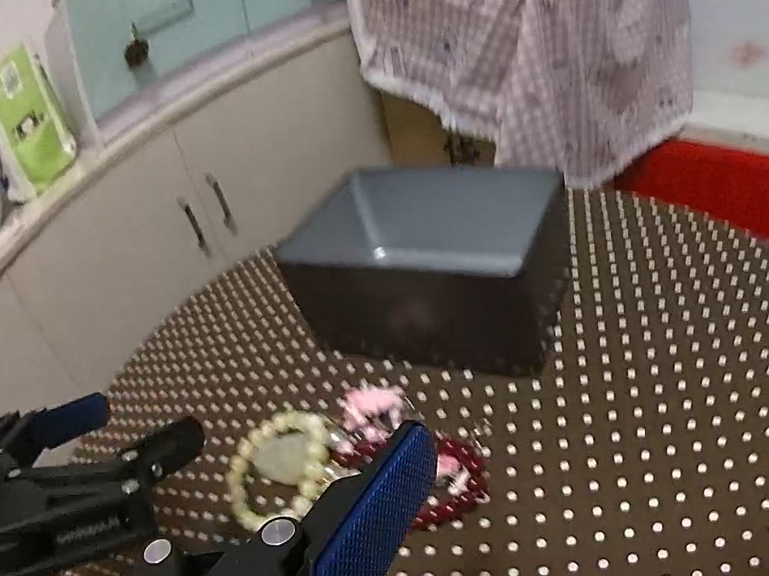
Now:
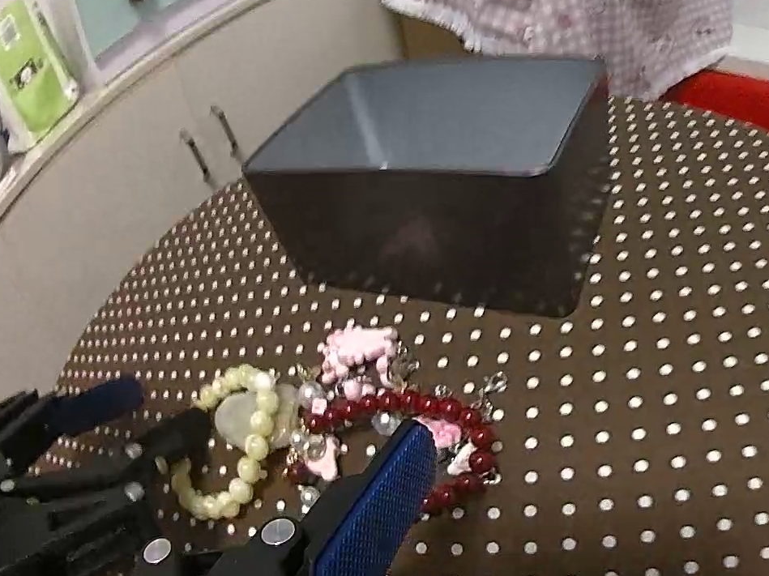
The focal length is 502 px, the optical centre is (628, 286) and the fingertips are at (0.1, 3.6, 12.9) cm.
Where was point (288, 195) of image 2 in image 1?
[307, 281]
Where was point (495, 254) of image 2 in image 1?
[478, 329]
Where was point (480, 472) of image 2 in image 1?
[474, 493]
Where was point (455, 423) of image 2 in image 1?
[454, 457]
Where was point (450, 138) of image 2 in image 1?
[440, 238]
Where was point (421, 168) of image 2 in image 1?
[417, 263]
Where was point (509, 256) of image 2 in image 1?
[489, 330]
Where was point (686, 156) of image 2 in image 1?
[633, 242]
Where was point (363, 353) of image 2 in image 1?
[378, 407]
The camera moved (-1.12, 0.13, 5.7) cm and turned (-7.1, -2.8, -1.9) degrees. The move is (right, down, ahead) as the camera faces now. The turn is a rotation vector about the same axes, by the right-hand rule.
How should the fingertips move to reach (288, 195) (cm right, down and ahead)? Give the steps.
Same point in image 1: (307, 281)
Lens distortion: too large to triangulate
Depth ~ 16.4 cm
Right of the camera ~ -13.6 cm
Down from the camera ~ -3.6 cm
Offset = (right, down, depth) - fingertips = (-13.6, -3.6, 16.4) - (0.1, 3.6, 12.9) = (-13.7, -7.2, 3.5) cm
Between the fingers? no
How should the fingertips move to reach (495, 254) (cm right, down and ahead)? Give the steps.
Same point in image 1: (478, 329)
Lens distortion: too large to triangulate
Depth ~ 17.3 cm
Right of the camera = (x - centre x) * depth / focal length = (495 - 628) * 17.3 / 502 = -4.6 cm
Down from the camera = (y - centre y) * depth / focal length = (254 - 286) * 17.3 / 502 = -1.1 cm
Offset = (right, down, depth) - fingertips = (-4.6, -1.1, 17.3) - (0.1, 3.6, 12.9) = (-4.7, -4.7, 4.4) cm
Between the fingers? no
